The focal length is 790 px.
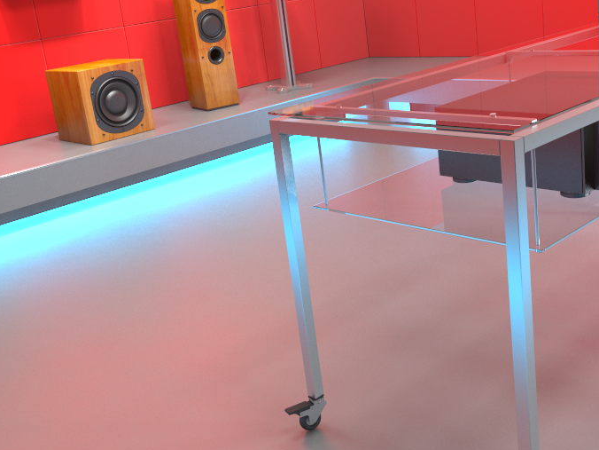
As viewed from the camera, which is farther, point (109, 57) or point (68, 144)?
point (109, 57)

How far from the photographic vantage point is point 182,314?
2.38m

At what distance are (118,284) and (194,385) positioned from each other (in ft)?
2.75

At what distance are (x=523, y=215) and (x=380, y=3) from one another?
15.6ft

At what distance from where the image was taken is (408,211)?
1.49 metres

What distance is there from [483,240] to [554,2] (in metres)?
3.79

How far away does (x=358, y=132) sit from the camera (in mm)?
1339

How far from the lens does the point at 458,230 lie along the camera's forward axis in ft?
4.46

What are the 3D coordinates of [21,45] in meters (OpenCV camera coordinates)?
(-1.46, -0.94, 4.14)

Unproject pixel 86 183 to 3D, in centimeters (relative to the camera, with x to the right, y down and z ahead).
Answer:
(-98, -19, 365)

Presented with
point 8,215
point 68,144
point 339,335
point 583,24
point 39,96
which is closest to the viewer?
point 339,335

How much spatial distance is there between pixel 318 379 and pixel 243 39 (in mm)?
3755

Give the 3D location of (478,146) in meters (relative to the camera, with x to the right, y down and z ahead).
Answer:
(0.27, -0.12, 1.16)

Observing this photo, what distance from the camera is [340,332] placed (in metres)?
2.13

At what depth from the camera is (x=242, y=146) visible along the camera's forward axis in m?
4.47

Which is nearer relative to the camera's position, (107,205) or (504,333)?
(504,333)

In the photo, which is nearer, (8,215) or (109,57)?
(8,215)

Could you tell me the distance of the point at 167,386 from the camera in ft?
6.49

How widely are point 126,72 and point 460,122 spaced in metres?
2.97

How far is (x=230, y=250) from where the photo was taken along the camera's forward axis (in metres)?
2.87

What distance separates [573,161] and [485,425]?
0.59 meters

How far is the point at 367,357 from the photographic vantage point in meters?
1.98

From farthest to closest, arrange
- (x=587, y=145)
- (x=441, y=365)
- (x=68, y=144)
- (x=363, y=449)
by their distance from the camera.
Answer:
(x=68, y=144), (x=441, y=365), (x=363, y=449), (x=587, y=145)
